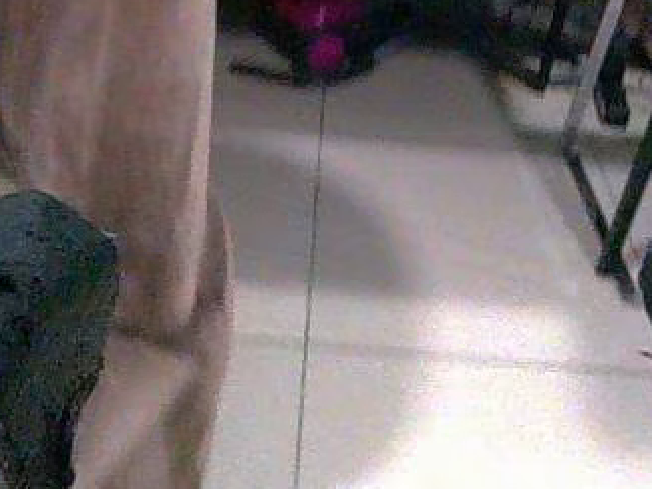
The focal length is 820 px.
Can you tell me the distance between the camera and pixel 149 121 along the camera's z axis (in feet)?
1.928

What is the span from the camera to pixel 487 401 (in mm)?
1128

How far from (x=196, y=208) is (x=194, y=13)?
0.150 m

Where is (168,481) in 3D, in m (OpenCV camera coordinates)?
(-0.130, 0.194, 0.694)

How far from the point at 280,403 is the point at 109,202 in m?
0.574

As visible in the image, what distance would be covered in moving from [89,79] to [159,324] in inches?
7.80

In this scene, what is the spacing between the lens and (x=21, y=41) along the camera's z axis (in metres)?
0.707

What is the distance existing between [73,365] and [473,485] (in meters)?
1.013

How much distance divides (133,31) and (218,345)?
0.947 feet

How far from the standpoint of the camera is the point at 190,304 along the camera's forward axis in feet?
2.176

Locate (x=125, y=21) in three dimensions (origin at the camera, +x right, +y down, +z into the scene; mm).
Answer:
(-151, -168, 608)

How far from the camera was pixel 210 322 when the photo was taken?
2.327ft

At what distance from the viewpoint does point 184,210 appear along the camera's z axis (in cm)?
60.5

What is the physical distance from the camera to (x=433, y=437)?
1084 millimetres

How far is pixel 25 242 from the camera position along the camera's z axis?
0.084 metres

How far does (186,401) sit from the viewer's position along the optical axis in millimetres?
687

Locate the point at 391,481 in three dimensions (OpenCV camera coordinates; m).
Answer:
(0.080, 0.288, 1.034)
